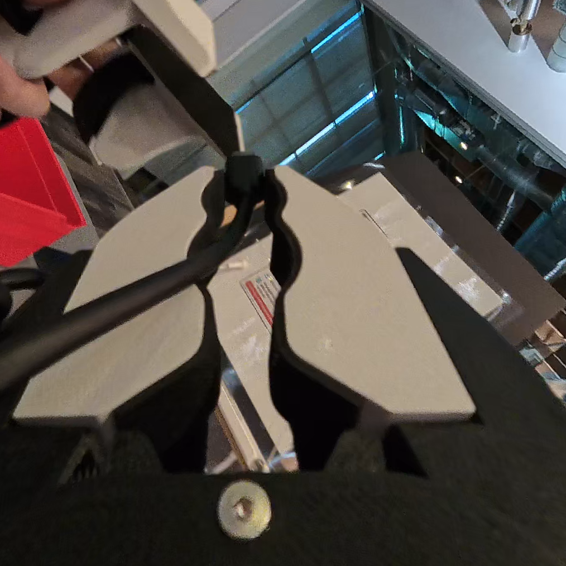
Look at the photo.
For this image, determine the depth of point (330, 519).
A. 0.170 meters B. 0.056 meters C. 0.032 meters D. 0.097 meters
B
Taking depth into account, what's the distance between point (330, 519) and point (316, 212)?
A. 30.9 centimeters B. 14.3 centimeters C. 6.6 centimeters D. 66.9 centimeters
C
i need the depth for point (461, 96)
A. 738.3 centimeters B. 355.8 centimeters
B
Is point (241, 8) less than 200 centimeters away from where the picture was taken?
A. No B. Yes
A
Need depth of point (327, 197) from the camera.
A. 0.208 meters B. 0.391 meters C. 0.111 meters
C
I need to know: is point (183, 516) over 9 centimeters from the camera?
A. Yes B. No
B
